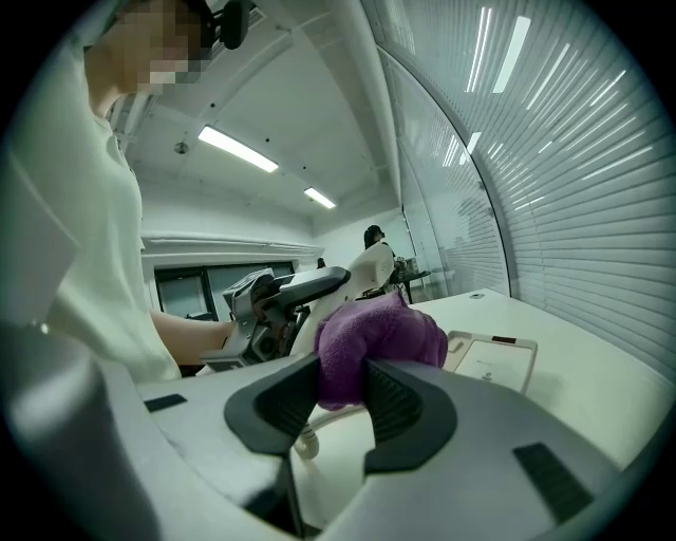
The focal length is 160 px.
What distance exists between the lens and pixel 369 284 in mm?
225

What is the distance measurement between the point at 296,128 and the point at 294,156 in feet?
2.318

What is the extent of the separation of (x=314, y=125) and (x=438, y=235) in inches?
105.08

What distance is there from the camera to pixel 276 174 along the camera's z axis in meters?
3.032

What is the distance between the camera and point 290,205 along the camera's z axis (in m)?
4.448

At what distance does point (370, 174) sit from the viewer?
4041 millimetres

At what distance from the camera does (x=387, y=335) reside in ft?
0.330

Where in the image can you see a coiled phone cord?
[305,439]

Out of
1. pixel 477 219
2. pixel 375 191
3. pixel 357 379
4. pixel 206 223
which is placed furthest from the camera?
pixel 375 191

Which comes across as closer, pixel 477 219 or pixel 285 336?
pixel 285 336

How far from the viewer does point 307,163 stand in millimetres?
3092

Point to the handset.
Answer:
[494,360]

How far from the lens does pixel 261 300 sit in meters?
0.188

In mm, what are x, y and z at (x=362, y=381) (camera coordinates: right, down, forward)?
(16, 73, 93)

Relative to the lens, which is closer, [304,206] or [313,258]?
[304,206]

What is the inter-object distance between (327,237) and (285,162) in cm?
279.2

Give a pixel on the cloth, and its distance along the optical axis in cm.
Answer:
(376, 344), 9.9 cm

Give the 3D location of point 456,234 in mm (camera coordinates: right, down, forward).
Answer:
(796, -255, 913)

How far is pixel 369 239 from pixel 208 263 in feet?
9.468

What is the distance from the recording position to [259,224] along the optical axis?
3568mm
